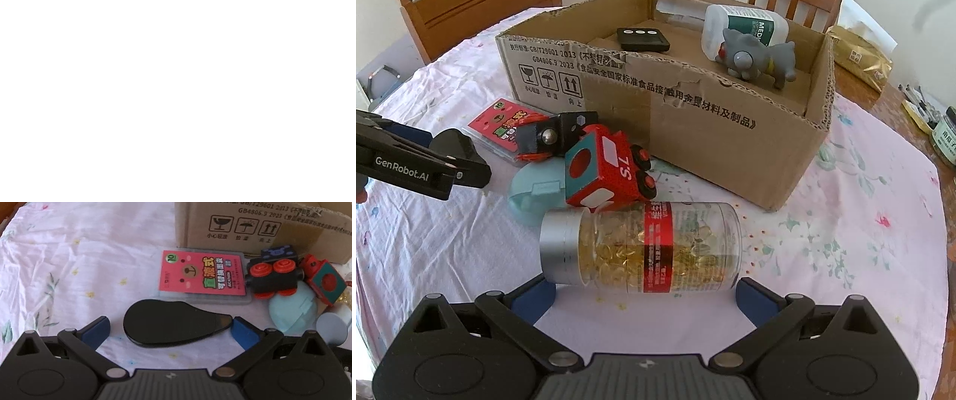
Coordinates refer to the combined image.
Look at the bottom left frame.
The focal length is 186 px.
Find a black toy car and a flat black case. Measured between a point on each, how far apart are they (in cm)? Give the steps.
Black toy car: pixel (272, 275), depth ~ 13.4 cm
Flat black case: pixel (172, 326), depth ~ 14.2 cm
Difference across the image ~ 8.9 cm
Depth difference = 14.2 - 13.4 = 0.8 cm
Straight-line distance = sqrt(difference across the image**2 + depth difference**2) = sqrt(8.9**2 + 0.8**2) = 8.9 cm
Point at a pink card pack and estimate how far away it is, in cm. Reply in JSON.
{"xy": [202, 274], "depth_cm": 16.5}
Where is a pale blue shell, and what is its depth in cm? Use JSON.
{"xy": [294, 309], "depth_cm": 13.3}
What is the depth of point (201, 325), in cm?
14.2
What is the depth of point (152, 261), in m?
0.183
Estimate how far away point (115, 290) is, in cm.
16.5
